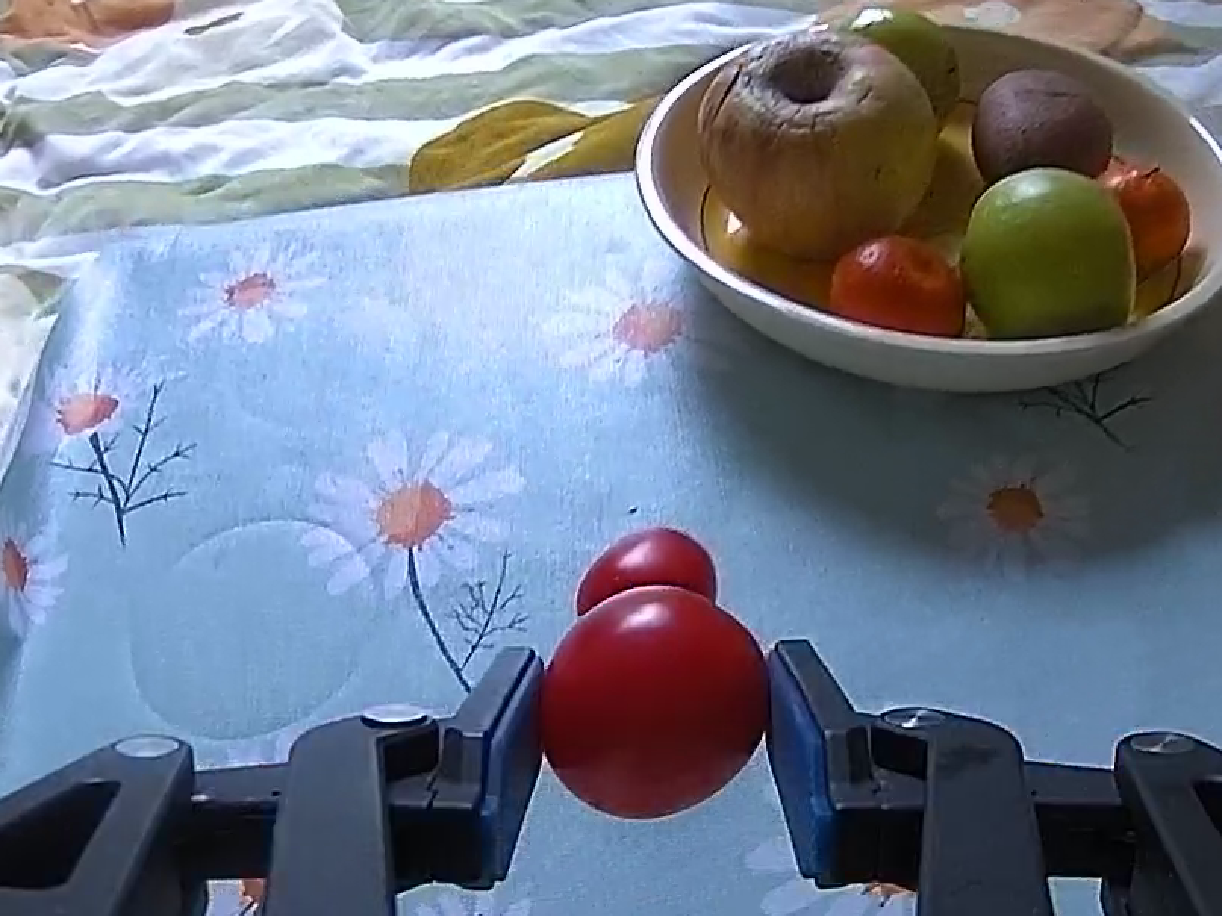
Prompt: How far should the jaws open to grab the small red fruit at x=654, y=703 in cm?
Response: 3.1

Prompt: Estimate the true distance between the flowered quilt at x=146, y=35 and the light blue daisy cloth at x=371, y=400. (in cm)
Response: 87.6

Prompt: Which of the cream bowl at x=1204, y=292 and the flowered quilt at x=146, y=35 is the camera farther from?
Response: flowered quilt

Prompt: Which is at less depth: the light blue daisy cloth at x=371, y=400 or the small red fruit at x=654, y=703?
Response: small red fruit

